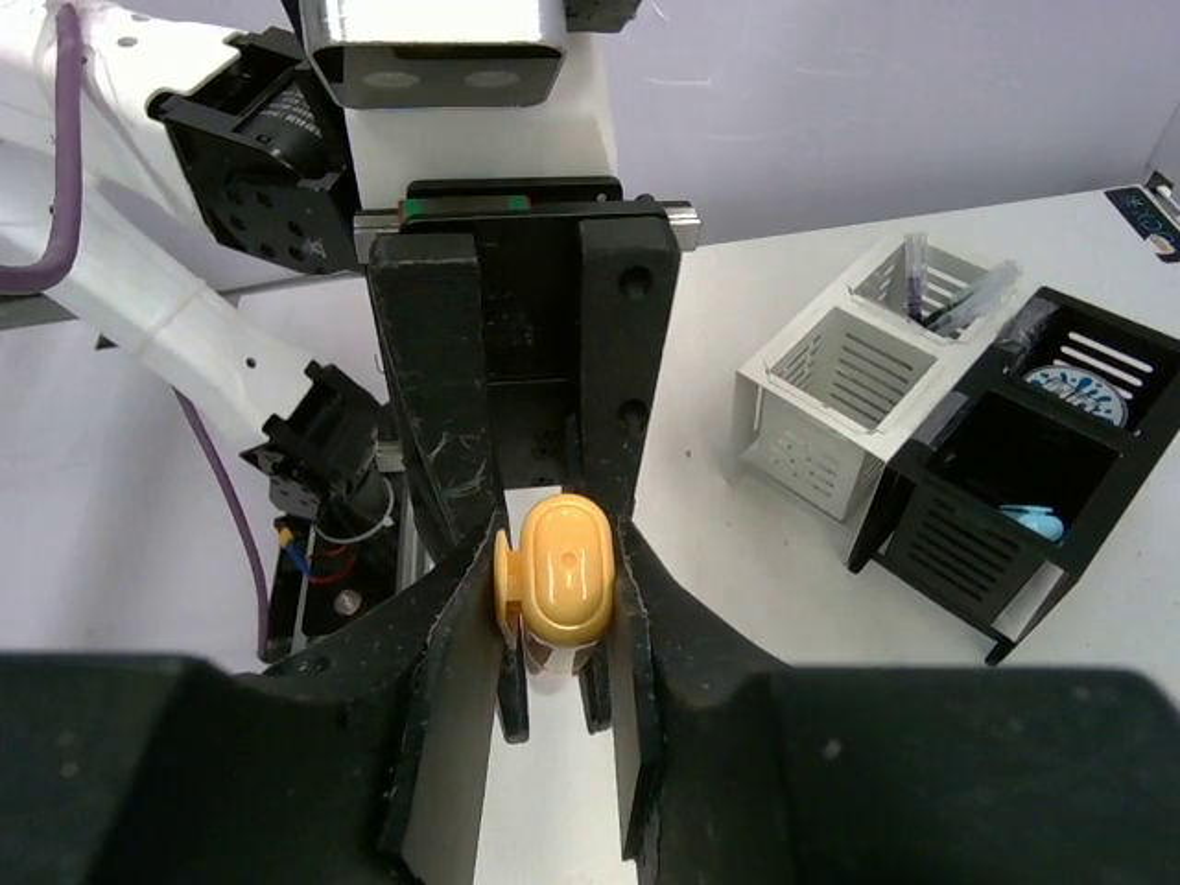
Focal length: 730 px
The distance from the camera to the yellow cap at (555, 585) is 4 inches.
